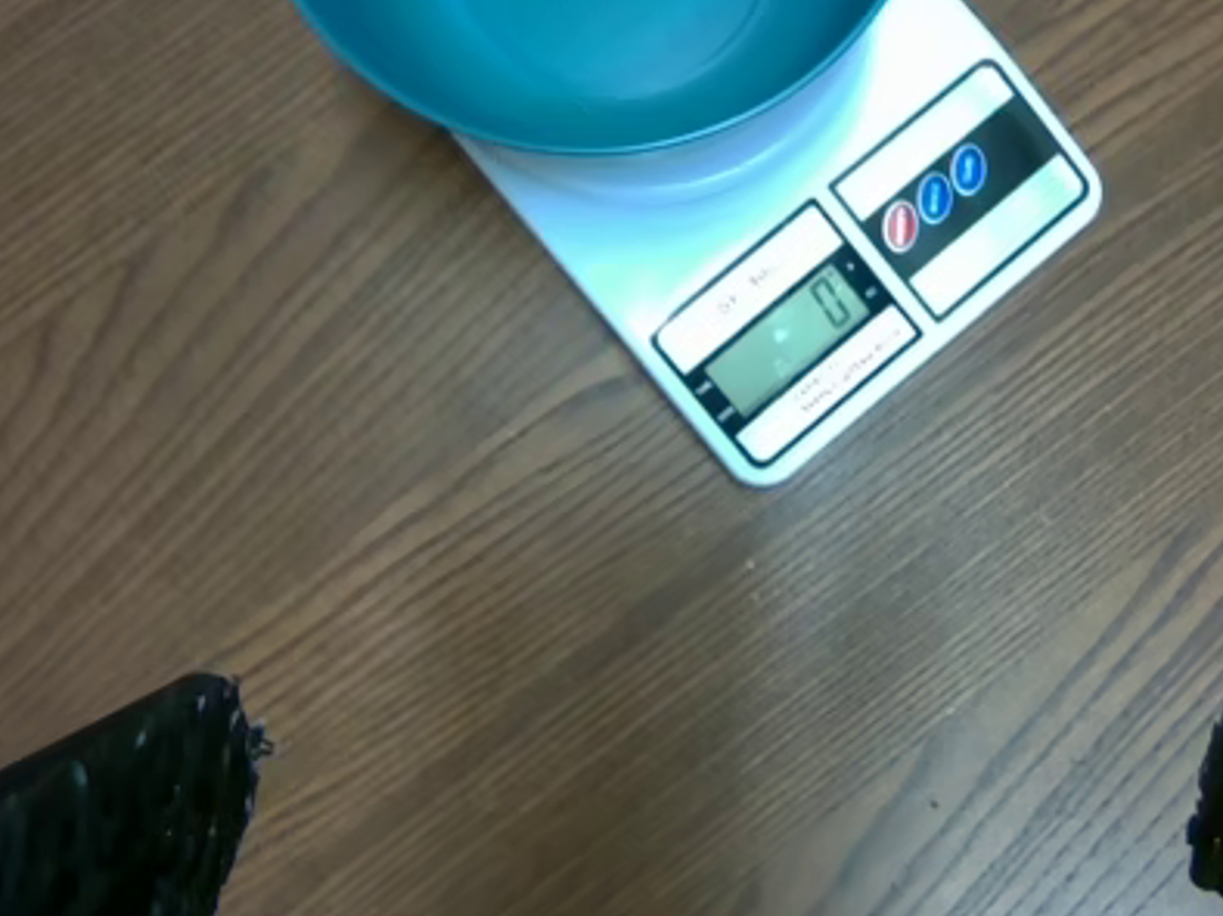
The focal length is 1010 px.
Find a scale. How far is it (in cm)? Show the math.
Position in the image: (793, 249)
Endpoints: (609, 321), (977, 20)
Size in pixels = √((977 - 609)² + (321 - 20)²) = 475 px
True size ≈ 15.1 cm
Distance from the camera = focal length × true size / size in pixels = 1010 × 15.1 / 475 = 32.1 cm
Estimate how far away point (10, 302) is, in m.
0.326
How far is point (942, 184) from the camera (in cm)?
32.0
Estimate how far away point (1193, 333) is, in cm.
33.8
